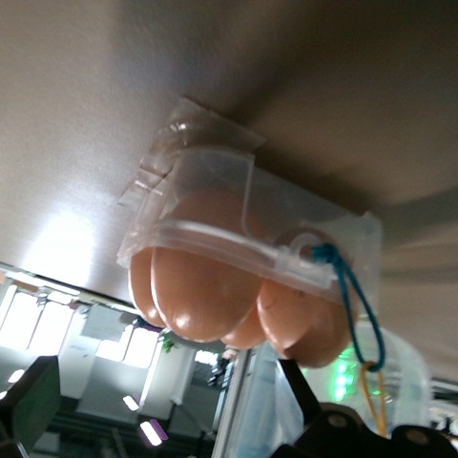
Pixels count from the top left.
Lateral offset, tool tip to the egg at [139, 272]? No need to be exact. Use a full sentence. The lateral move that lines the hand up with the egg at [139, 272] is 15 millimeters left.
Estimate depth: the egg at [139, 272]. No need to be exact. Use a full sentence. The camera sees the egg at [139, 272] at a depth of 170 millimeters.
